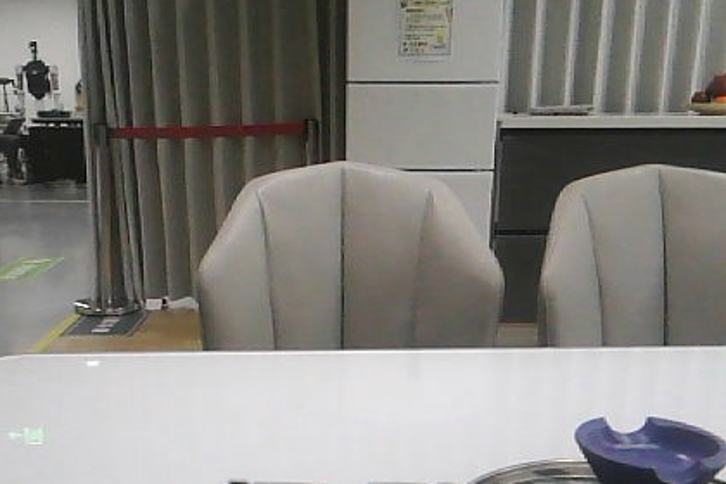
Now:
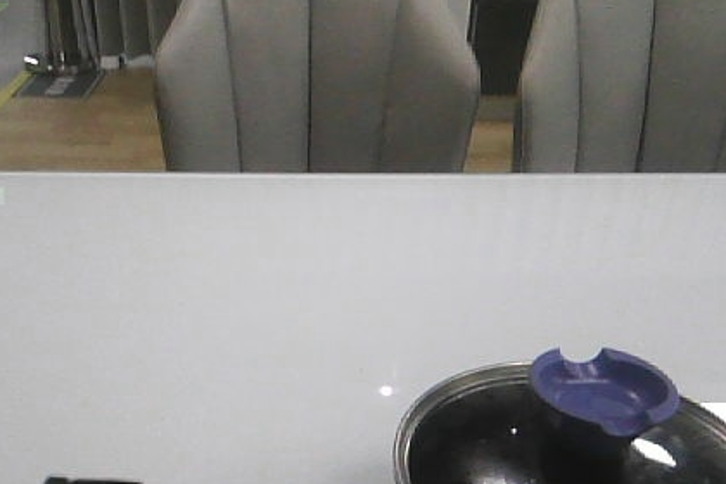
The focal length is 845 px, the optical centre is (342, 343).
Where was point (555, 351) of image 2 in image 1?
[600, 419]
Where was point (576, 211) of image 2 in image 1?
[608, 375]
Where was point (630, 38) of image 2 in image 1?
[642, 242]
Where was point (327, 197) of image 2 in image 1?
[362, 366]
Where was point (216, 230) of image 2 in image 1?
[255, 393]
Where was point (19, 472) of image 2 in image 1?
out of view
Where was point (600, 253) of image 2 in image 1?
[637, 407]
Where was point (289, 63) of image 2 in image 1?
[323, 270]
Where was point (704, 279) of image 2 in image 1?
out of view
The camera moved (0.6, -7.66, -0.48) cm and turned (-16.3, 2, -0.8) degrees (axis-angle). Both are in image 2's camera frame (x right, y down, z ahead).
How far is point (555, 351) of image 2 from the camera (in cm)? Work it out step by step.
Match in image 1: (600, 419)
Lens distortion: small
With the camera's turn undone = (600, 419) rotated by (16.3, -2, 0.8) degrees = (572, 180)
Parallax in y = 180 - 351 = -171 px
Pixels from centre = 180 - 343 = -163 px
Depth = (focal length × move down - pixels from centre × move ahead) / parallax = (845 × (-7.66) - (-163) × (-0.48)) / (-171) = (-6472.7 - 78.24) / (-171) = -6550.94 / (-171) = 38.3 cm
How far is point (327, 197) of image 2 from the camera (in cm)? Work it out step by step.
Match in image 1: (362, 366)
Lens distortion: small
With the camera's turn undone = (362, 366) rotated by (16.3, -2, 0.8) degrees = (334, 121)
Parallax in y = 121 - 197 = -76 px
Pixels from centre = 121 - 343 = -222 px
Depth = (focal length × move down - pixels from centre × move ahead) / parallax = (845 × (-7.66) - (-222) × (-0.48)) / (-76) = (-6472.7 - 106.56) / (-76) = -6579.26 / (-76) = 86.6 cm
